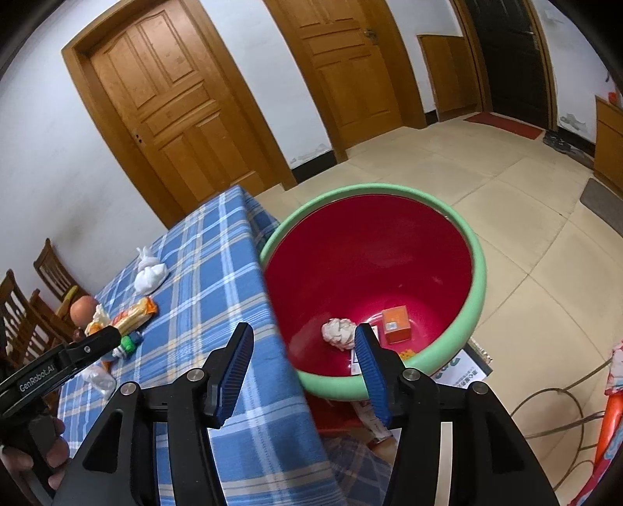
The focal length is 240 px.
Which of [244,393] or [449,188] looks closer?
[244,393]

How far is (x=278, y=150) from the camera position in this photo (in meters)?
1.489

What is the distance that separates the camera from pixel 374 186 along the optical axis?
0.274 m

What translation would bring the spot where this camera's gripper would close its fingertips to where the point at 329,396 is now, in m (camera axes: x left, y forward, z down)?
(-0.015, 0.019, 0.053)

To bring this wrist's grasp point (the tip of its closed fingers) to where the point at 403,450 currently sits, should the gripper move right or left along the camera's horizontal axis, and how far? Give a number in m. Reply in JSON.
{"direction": "right", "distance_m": 0.021}

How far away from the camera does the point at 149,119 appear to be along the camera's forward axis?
1195 mm

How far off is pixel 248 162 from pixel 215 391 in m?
1.837

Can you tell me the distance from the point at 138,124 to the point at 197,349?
1837 mm

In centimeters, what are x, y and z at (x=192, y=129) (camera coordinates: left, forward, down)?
(81.1, 137.2, -97.2)

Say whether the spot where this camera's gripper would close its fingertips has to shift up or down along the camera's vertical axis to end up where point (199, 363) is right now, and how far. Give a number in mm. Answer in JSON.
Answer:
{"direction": "down", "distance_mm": 48}

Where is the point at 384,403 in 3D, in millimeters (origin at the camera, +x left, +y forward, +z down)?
(-23, 61, 41)

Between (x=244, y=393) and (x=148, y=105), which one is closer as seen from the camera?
(x=244, y=393)

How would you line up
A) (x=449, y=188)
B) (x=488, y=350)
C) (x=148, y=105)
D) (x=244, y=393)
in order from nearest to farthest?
(x=244, y=393)
(x=488, y=350)
(x=449, y=188)
(x=148, y=105)

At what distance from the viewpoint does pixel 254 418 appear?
13.4 centimetres

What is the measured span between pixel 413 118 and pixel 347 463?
232.2cm

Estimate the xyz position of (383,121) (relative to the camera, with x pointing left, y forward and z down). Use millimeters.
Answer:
(-680, 1769, -1283)

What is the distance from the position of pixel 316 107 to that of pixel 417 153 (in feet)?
2.480

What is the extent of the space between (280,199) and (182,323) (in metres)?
1.484

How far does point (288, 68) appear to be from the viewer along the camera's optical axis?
1.156 meters

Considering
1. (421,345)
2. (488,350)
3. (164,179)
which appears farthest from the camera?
(164,179)

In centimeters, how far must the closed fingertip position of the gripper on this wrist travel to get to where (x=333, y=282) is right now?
24.7

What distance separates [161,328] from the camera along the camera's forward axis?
0.786ft

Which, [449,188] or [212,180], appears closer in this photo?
[449,188]

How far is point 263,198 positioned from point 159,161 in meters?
0.867

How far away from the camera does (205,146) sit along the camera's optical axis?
148.1cm

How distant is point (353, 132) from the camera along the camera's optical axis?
1759 millimetres

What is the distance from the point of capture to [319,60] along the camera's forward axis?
4.299 ft
